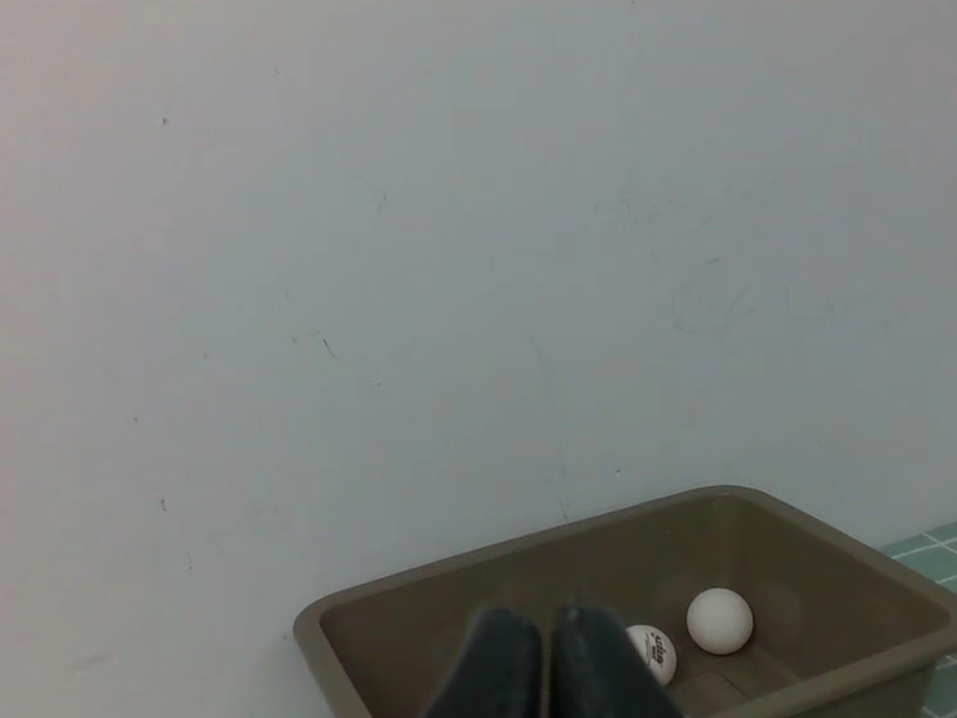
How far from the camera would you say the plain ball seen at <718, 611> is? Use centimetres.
around 71.7 cm
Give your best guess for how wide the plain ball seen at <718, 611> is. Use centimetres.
around 4.0 cm
